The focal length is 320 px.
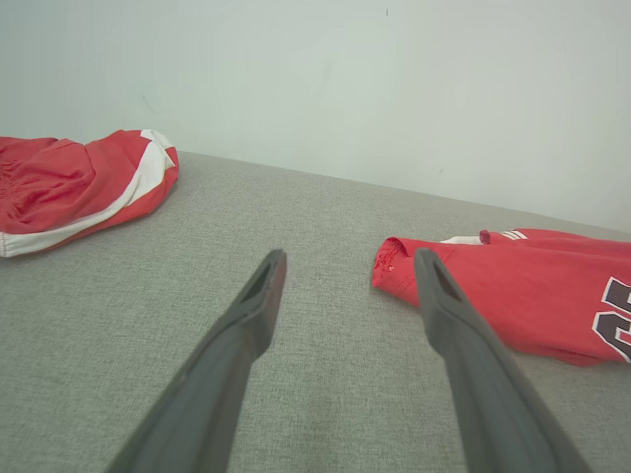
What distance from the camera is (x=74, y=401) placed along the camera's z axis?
0.18 m

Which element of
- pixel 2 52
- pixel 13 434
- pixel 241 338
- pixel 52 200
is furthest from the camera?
pixel 2 52

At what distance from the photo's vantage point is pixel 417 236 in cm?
34.4

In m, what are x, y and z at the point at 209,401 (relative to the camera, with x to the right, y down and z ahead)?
(-0.021, 0.033, 0.063)

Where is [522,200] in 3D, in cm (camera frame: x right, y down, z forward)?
(46.4, -8.2, 67.0)

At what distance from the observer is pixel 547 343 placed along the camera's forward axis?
0.700 feet

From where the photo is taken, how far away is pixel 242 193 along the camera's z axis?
0.38 m

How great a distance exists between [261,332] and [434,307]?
4.7cm

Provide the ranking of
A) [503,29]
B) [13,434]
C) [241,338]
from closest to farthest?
[241,338] < [13,434] < [503,29]

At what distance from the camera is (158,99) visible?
2.049 ft

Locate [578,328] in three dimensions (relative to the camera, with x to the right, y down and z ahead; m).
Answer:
(0.203, 0.071, 0.220)

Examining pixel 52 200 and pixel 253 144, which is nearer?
pixel 52 200

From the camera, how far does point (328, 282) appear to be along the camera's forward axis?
26.6 centimetres

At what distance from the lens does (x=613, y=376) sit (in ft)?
0.73

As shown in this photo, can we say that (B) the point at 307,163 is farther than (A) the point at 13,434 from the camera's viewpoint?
Yes

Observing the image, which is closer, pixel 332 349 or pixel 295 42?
pixel 332 349

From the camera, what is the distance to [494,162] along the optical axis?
637mm

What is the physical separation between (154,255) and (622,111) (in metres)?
0.85

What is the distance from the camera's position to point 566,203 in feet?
2.19

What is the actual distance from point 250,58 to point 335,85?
0.16 meters

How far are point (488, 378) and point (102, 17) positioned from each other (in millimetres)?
759

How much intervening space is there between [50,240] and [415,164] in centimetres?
58.9

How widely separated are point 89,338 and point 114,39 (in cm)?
59.2
